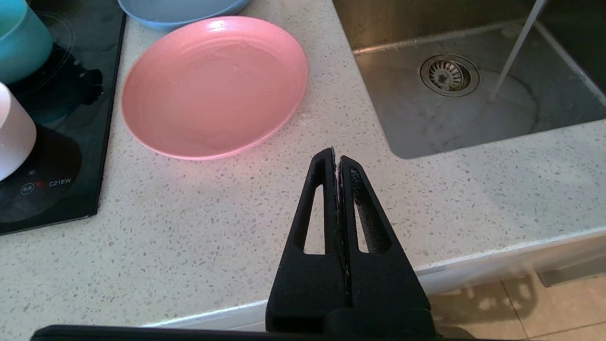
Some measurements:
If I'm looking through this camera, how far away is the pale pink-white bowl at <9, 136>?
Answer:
30.8 centimetres
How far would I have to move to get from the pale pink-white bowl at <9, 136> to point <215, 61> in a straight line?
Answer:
22.3 centimetres
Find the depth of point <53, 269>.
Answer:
27.1 centimetres
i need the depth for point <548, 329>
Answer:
85.7 centimetres
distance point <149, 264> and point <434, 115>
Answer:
52.5 centimetres
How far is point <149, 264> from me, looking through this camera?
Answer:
26.6 centimetres
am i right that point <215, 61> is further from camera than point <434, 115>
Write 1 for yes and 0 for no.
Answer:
0
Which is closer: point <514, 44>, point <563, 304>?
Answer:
Point <514, 44>
